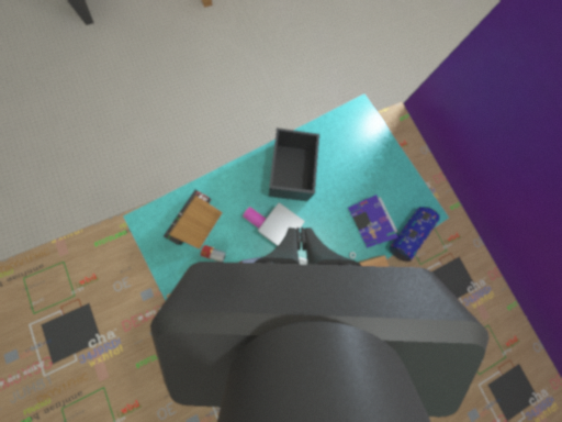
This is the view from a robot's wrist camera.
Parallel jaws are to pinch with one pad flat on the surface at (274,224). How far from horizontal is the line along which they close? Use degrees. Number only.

90

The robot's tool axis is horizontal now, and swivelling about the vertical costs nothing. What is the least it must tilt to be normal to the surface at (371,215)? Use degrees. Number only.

52

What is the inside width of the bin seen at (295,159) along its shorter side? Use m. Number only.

0.09

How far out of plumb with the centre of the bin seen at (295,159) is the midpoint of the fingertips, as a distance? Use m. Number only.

0.18

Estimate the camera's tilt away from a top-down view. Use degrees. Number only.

11

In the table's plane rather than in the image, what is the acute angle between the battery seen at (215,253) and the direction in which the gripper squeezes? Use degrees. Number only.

16

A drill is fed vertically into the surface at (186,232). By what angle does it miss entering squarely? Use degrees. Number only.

39

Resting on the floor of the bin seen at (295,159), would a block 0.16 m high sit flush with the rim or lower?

No.

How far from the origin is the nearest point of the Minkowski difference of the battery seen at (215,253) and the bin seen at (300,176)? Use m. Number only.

0.16

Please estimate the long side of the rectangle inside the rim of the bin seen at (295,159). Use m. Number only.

0.13

